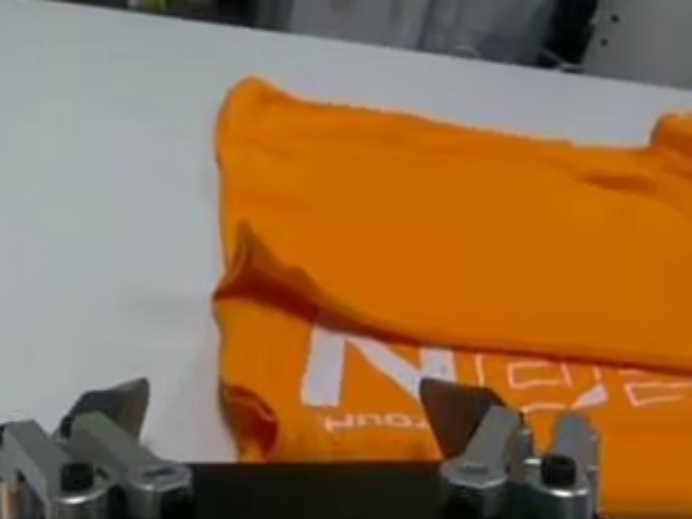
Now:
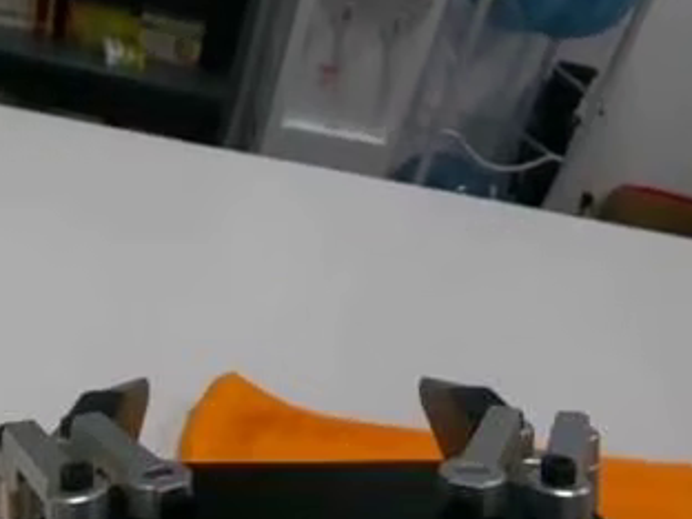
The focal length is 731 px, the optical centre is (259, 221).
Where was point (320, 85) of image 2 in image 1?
[333, 10]
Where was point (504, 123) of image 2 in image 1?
[520, 38]
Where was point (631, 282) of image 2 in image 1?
[590, 116]
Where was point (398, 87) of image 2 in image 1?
[409, 6]
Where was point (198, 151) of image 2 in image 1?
[206, 29]
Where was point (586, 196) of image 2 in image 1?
hidden
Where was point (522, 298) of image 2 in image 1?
[486, 124]
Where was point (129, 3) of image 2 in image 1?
out of view
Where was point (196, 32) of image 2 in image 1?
out of view
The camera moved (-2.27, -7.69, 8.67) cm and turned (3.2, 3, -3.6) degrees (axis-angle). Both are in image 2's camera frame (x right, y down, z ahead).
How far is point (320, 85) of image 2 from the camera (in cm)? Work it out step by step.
Same point in image 1: (333, 10)
Lens distortion: small
Without the rotation = (333, 10) rotated by (-3.2, -3, 3.6) degrees = (305, 58)
Shift in y = 58 - 85 = -27 px
Pixels from centre = 58 - 221 = -163 px
Depth = (focal length · move down - pixels from centre · move ahead) / shift = (731 · (-7.69) - (-163) · 8.67) / (-27) = (-5621.39 - (-1413.21)) / (-27) = -4208.18 / (-27) = 155.9 cm
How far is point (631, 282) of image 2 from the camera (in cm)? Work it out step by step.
Same point in image 1: (590, 116)
Lens distortion: small
Without the rotation = (590, 116) rotated by (-3.2, -3, 3.6) degrees = (548, 178)
Shift in y = 178 - 282 = -104 px
Pixels from centre = 178 - 221 = -43 px
Depth = (focal length · move down - pixels from centre · move ahead) / shift = (731 · (-7.69) - (-43) · 8.67) / (-104) = (-5621.39 - (-372.81)) / (-104) = -5248.58 / (-104) = 50.5 cm
